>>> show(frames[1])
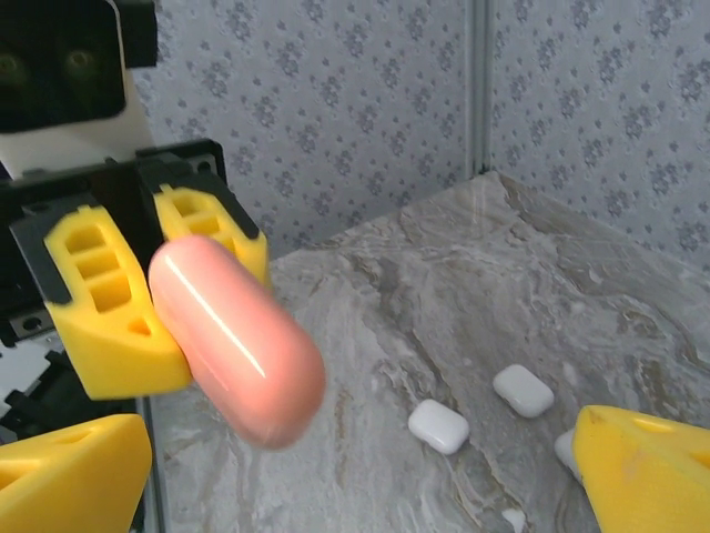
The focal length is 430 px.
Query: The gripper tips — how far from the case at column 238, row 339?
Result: approximately 3.4 cm
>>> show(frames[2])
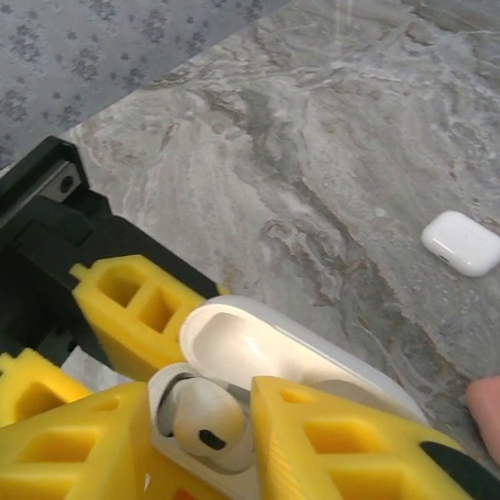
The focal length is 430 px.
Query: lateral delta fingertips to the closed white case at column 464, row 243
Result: 22.5 cm right
